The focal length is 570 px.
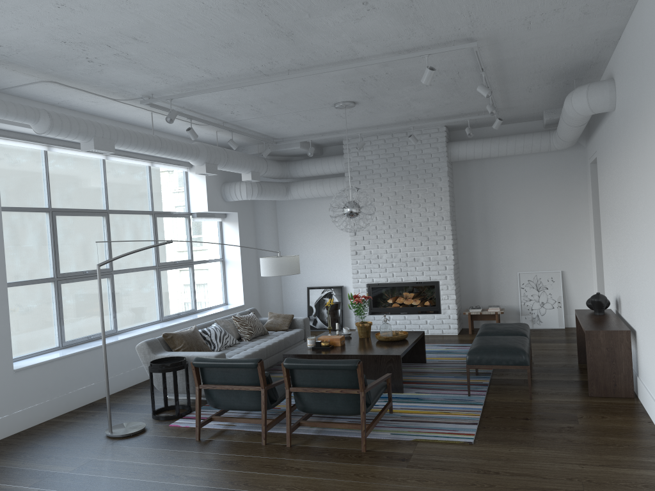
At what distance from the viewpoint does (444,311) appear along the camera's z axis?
8.80m

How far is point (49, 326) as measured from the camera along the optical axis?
20.0 meters

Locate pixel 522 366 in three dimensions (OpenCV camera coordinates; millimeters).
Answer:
(1830, 1129, 5311)

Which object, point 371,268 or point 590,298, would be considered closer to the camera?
point 590,298

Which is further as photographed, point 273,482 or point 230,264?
point 230,264

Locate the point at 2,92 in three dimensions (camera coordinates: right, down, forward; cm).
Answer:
(-309, -146, 539)

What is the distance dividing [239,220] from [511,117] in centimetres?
464

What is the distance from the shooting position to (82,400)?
6110mm

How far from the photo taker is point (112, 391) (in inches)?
258

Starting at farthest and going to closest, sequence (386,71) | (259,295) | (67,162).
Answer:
1. (67,162)
2. (259,295)
3. (386,71)

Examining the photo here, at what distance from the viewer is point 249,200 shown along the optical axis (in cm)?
1003

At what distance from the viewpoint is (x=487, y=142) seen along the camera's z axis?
28.2 ft

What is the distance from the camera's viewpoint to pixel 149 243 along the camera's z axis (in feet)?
86.0

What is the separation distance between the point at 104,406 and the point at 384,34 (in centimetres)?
468

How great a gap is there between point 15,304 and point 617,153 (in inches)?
723

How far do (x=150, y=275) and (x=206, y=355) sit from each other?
21.5 m

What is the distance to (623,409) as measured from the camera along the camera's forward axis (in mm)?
4852

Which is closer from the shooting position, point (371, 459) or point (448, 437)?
point (371, 459)

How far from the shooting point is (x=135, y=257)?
2535cm

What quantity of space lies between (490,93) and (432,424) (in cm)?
317

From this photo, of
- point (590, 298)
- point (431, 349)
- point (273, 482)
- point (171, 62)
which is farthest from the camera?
point (431, 349)

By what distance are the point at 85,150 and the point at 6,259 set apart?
1523cm

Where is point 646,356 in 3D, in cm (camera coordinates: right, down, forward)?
(265, 92, 471)
